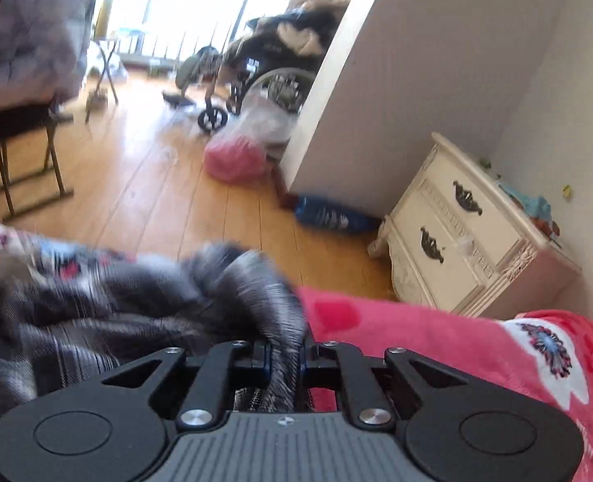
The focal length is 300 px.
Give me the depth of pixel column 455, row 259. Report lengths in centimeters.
About 70.6 cm
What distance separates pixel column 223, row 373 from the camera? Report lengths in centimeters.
About 7.2 cm
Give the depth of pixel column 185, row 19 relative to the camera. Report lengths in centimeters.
About 189.7 cm
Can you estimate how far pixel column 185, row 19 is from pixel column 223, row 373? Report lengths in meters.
About 2.756 m
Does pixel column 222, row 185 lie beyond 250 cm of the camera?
No
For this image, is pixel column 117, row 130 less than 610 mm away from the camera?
No
